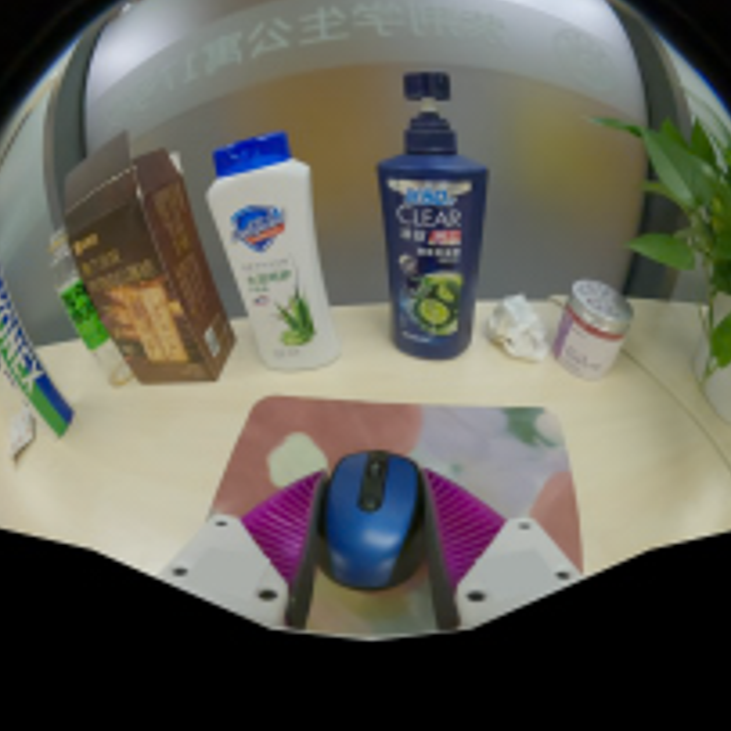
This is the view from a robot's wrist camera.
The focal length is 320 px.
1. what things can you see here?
there's a computer mouse on a mouse pad, a brown box, a few bottles, a crumpled white tissue, a small jar with a metallic lid and a green plant on a table.
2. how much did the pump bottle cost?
i can't tell what it cost from a photo.
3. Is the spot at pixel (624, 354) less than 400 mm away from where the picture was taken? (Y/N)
Y.
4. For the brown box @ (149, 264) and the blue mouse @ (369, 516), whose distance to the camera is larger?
The brown box.
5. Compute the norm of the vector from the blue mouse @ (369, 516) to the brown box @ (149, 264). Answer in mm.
~237 mm.
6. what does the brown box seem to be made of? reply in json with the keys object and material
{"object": "brown box", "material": "cardboard"}
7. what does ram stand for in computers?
random access memory
